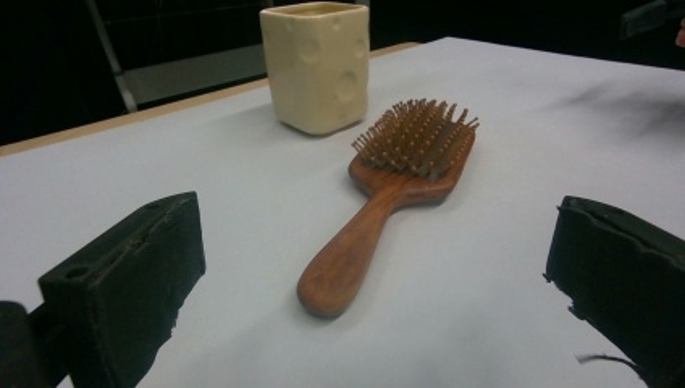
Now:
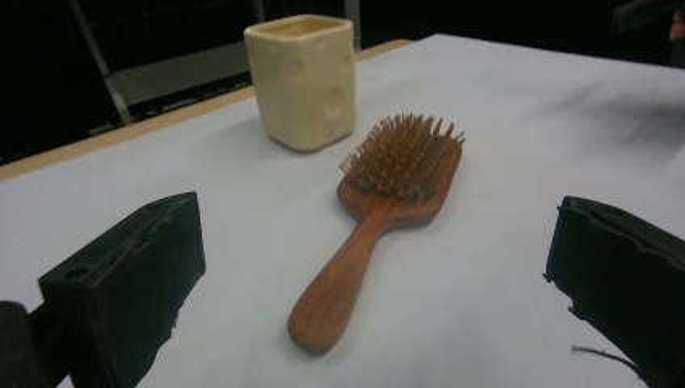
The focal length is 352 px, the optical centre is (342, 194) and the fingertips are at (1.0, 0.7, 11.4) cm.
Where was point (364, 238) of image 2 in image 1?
[376, 210]
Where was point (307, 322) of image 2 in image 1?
[318, 285]
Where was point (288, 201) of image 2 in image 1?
[298, 179]
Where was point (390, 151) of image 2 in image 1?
[403, 128]
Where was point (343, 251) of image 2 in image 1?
[355, 221]
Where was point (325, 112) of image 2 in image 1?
[338, 95]
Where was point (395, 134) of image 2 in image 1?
[408, 114]
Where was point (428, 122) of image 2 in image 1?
[442, 105]
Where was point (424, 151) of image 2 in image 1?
[438, 129]
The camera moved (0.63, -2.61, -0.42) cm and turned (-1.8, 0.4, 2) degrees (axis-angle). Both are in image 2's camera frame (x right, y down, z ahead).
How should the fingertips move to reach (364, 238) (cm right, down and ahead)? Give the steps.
In image 1: (376, 210)
Lens distortion: small
With the camera's turn undone = (376, 210) rotated by (1.8, -0.4, -2) degrees = (374, 198)
Shift in y = 198 − 238 = -40 px
Pixels from centre = 198 − 194 = 4 px
Depth = (focal length × move down − pixels from centre × move ahead) ÷ shift = (352 × (-2.61) − 4 × (-0.42)) ÷ (-40) = (-918.72 − (-1.68)) ÷ (-40) = -917.04 ÷ (-40) = 22.9 cm
Right of the camera = (x − centre x) × depth ÷ focal length = (364 − 342) × 22.9 ÷ 352 = 1.4 cm
Down from the camera = (y − centre y) × depth ÷ focal length = (238 − 194) × 22.9 ÷ 352 = 2.9 cm
Offset = (right, down, depth) − fingertips = (1.4, 2.9, 22.9) − (1.0, 0.7, 11.4) = (0.4, 2.2, 11.5) cm
Is that point where the fingertips would close? no
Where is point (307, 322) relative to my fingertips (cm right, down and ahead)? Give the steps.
In image 1: (318, 285)
Lens distortion: small
With the camera's turn undone = (318, 285) rotated by (1.8, -0.4, -2) degrees = (319, 274)
Shift in y = 274 − 322 = -48 px
Pixels from centre = 274 − 194 = 80 px
Depth = (focal length × move down − pixels from centre × move ahead) ÷ shift = (352 × (-2.61) − 80 × (-0.42)) ÷ (-48) = (-918.72 − (-33.6)) ÷ (-48) = -885.12 ÷ (-48) = 18.4 cm
Right of the camera = (x − centre x) × depth ÷ focal length = (307 − 342) × 18.4 ÷ 352 = -1.8 cm
Down from the camera = (y − centre y) × depth ÷ focal length = (322 − 194) × 18.4 ÷ 352 = 6.7 cm
Offset = (right, down, depth) − fingertips = (-1.8, 6.7, 18.4) − (1.0, 0.7, 11.4) = (-2.8, 6.0, 7.0) cm
Is that point where the fingertips would close? no
